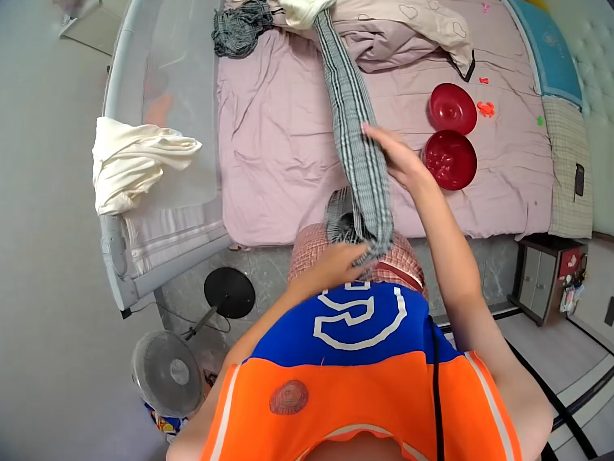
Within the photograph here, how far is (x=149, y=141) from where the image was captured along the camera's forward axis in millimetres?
435

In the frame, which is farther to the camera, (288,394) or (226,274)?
(226,274)

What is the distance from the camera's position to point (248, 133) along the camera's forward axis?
88.4 cm

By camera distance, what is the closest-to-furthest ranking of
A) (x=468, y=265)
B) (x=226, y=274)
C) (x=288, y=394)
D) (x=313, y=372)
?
(x=288, y=394) < (x=313, y=372) < (x=468, y=265) < (x=226, y=274)

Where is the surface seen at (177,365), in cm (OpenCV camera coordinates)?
(-47.3, 49.2, 73.3)

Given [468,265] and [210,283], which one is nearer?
[468,265]

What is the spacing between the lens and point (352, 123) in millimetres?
429

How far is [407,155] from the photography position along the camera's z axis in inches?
14.35

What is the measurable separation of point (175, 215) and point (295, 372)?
563 millimetres

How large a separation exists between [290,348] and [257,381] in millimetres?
58

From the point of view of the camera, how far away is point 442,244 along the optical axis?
372 millimetres

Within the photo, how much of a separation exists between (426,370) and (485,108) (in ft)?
3.54

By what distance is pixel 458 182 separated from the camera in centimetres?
79.4

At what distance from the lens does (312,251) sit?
2.051ft

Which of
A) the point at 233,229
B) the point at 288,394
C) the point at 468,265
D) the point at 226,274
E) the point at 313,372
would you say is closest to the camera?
the point at 288,394

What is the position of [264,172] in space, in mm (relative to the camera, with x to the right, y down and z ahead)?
(-157, -213, 898)

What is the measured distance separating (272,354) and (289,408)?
0.250 ft

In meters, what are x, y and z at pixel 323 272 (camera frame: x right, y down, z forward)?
(0.025, 0.065, 0.383)

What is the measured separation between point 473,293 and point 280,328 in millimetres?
297

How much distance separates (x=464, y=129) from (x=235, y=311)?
157.7 cm

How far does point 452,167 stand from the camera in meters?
0.79

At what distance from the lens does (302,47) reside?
0.82m

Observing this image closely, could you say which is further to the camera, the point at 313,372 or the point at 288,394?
the point at 313,372
